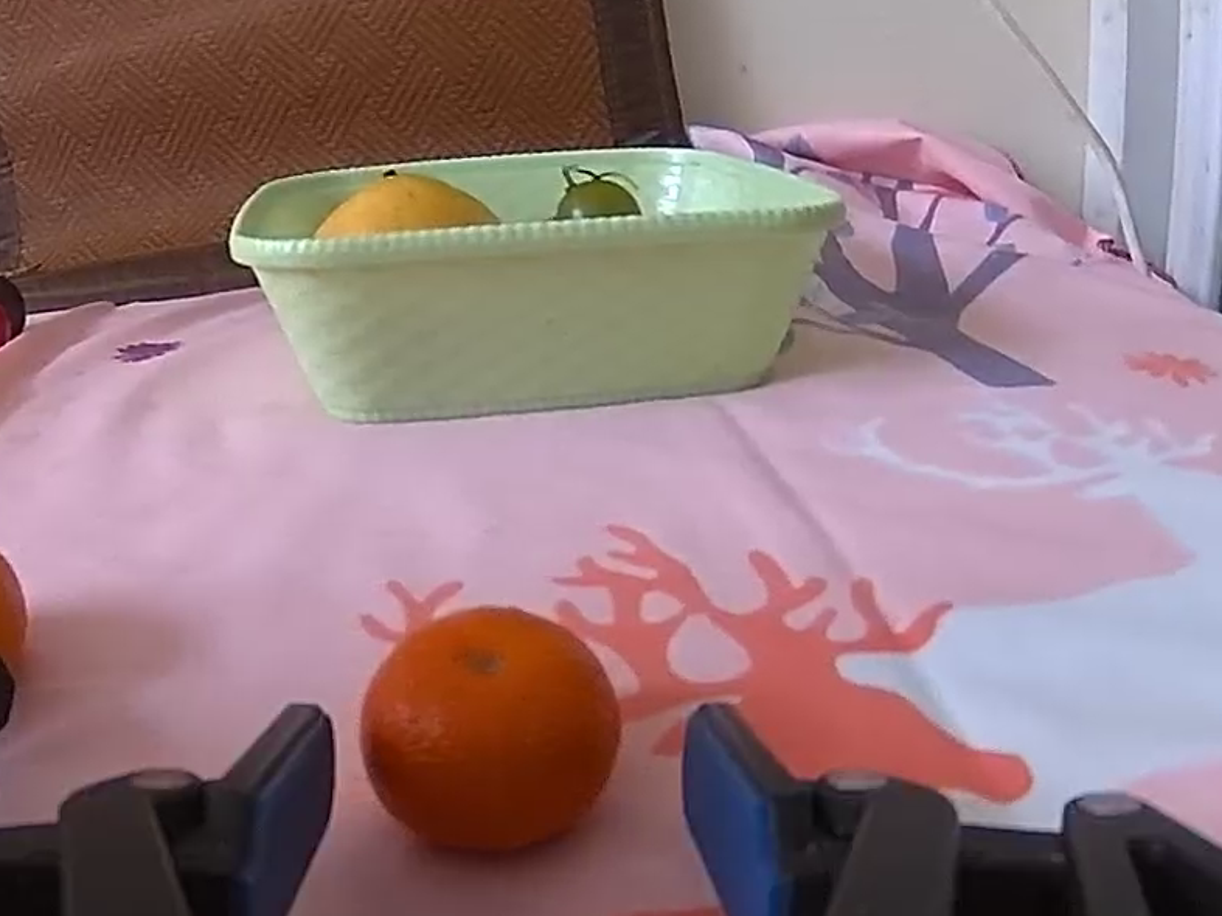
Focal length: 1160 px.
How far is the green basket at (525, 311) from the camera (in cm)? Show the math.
True span ≈ 14.6 cm
Opposite edges: (270, 304), (815, 258)
Apparent span = √((815 − 270)² + (304 − 258)²) = 547 px
Distance from the camera = focal length × true span ÷ apparent span = 1160 × 14.6 ÷ 547 = 31.0 cm
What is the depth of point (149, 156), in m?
0.57
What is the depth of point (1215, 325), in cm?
36.3
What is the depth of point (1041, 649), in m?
0.19
